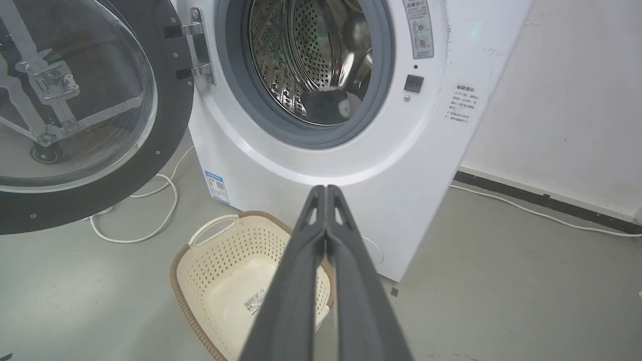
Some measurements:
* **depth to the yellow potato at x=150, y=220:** no yellow potato in view
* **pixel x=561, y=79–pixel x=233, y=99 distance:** 87.7 centimetres
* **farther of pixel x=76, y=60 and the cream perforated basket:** the cream perforated basket
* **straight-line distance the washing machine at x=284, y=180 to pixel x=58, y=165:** 38.0 centimetres
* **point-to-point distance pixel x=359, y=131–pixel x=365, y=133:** 1.2 centimetres
